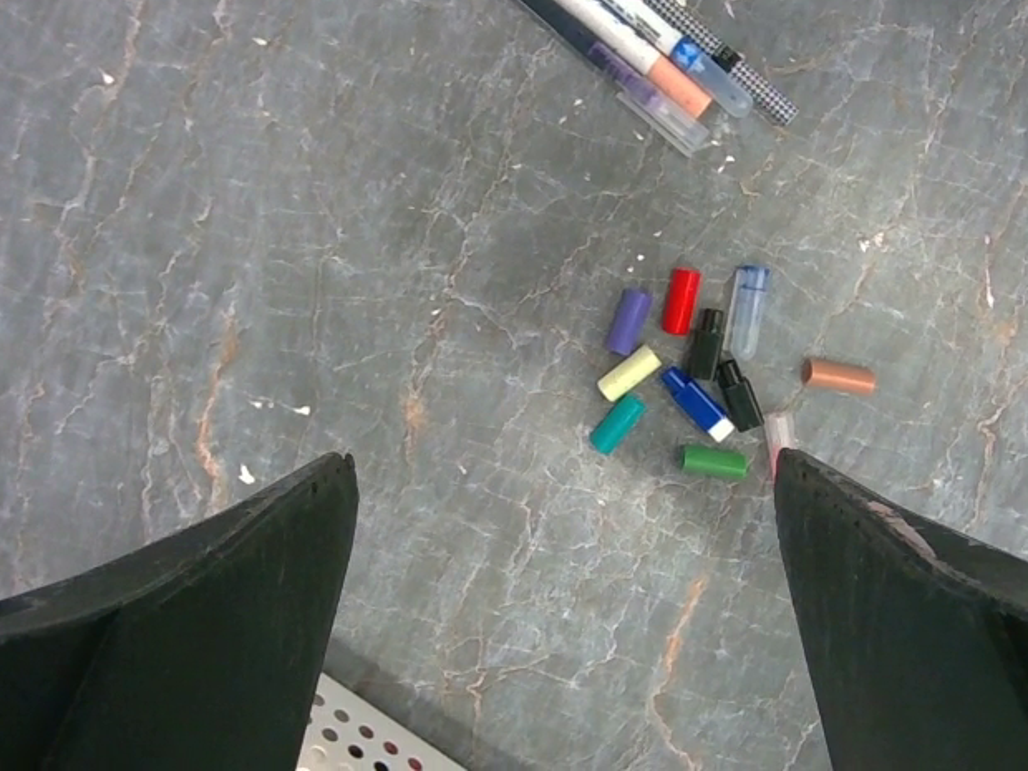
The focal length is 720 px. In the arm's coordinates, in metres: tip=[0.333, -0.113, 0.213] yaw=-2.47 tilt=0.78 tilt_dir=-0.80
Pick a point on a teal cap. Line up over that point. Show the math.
Teal cap: pixel (610, 430)
Where the gripper would land: (606, 367)
Gap right in the image ≈ 0.003 m
Gap up in the image ≈ -0.029 m
Image right, in the arm's axes = (cos(yaw), sin(yaw)) = (cos(-2.47), sin(-2.47)) = (-0.783, -0.622)
Image up, in the arm's axes = (-sin(yaw), cos(yaw)) = (0.622, -0.783)
Move = gap right × image right + gap up × image up = 0.003 × (-0.783, -0.622) + (-0.029) × (0.622, -0.783) = (-0.020, 0.021) m
New position = tip + move = (0.333, -0.113) + (-0.020, 0.021) = (0.313, -0.092) m
Distance to move = √((-0.020)² + 0.021²) = 0.029 m
Lined up to begin with (within 0.02 m)? 0.029 ≥ 0.02, so no
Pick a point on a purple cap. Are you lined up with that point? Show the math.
Purple cap: pixel (630, 314)
Where the gripper would land: (606, 367)
Gap right in the image ≈ 0.012 m
Gap up in the image ≈ 0.026 m
Image right, in the arm's axes = (cos(yaw), sin(yaw)) = (cos(-2.47), sin(-2.47)) = (-0.783, -0.622)
Image up, in the arm's axes = (-sin(yaw), cos(yaw)) = (0.622, -0.783)
Move = gap right × image right + gap up × image up = 0.012 × (-0.783, -0.622) + 0.026 × (0.622, -0.783) = (0.007, -0.028) m
New position = tip + move = (0.333, -0.113) + (0.007, -0.028) = (0.340, -0.141) m
Distance to move = √(0.007² + (-0.028)²) = 0.029 m
Lined up (within 0.02 m)? 0.029 ≥ 0.02, so no
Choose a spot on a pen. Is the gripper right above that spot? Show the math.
Pen: pixel (615, 29)
Where the gripper would land: (606, 367)
Gap right in the image ≈ 0.005 m
Gap up in the image ≈ 0.154 m
Image right, in the arm's axes = (cos(yaw), sin(yaw)) = (cos(-2.47), sin(-2.47)) = (-0.783, -0.622)
Image up, in the arm's axes = (-sin(yaw), cos(yaw)) = (0.622, -0.783)
Move = gap right × image right + gap up × image up = 0.005 × (-0.783, -0.622) + 0.154 × (0.622, -0.783) = (0.092, -0.124) m
New position = tip + move = (0.333, -0.113) + (0.092, -0.124) = (0.425, -0.237) m
Distance to move = √(0.092² + (-0.124)²) = 0.154 m
Lined up (within 0.02 m)? 0.154 ≥ 0.02, so no
